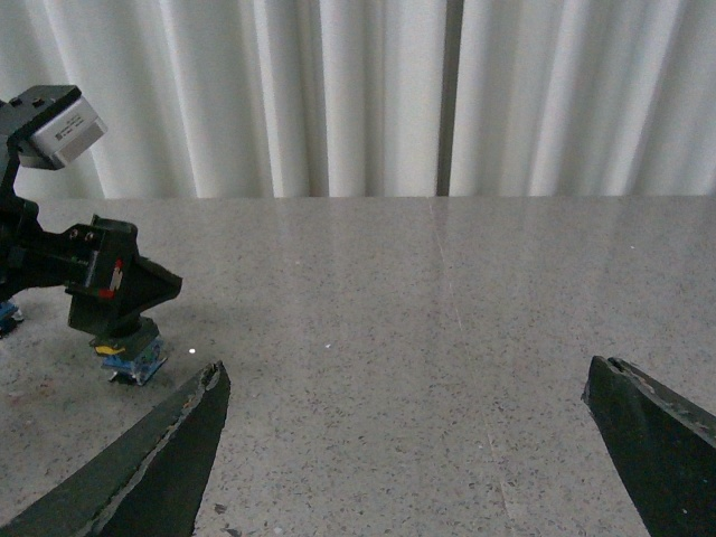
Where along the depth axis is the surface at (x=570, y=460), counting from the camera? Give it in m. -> 0.259 m
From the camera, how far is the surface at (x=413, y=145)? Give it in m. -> 0.638 m
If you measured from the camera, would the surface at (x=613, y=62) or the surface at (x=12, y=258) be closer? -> the surface at (x=12, y=258)
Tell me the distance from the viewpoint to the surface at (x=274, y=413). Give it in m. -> 0.295 m
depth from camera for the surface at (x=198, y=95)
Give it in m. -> 0.607 m
